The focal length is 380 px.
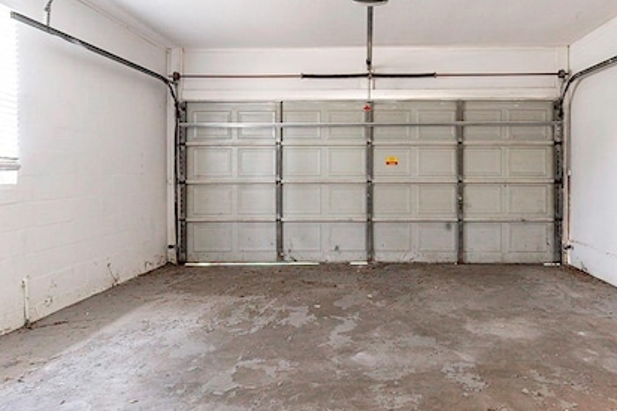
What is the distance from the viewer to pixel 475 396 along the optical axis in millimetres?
1990

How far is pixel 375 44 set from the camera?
4680mm

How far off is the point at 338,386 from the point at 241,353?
79cm

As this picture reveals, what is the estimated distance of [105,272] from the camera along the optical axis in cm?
436

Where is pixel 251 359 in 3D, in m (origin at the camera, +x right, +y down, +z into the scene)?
(-0.33, 0.97, 2.62)

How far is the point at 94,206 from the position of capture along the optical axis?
13.7 ft

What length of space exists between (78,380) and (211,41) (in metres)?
3.87

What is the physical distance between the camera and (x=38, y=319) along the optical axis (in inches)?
139

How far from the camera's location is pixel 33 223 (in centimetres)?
347

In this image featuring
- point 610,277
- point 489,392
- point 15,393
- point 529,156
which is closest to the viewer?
point 489,392

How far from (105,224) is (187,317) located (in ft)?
5.13

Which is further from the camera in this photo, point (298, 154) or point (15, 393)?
point (298, 154)

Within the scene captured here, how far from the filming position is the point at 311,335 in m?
2.93

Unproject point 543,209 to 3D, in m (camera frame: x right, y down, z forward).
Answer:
(3.13, 0.06, 4.65)

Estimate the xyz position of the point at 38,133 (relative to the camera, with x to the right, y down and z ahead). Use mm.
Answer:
(-2169, -617, 3484)

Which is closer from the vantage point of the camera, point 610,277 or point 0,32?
point 0,32

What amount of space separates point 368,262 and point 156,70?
12.2ft

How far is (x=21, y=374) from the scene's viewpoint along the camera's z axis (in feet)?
8.66

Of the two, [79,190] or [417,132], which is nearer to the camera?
[79,190]

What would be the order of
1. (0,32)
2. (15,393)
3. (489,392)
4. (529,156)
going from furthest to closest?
(529,156), (0,32), (15,393), (489,392)

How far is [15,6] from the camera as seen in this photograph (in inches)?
126

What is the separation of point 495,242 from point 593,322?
205cm

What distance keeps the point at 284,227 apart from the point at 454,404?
140 inches
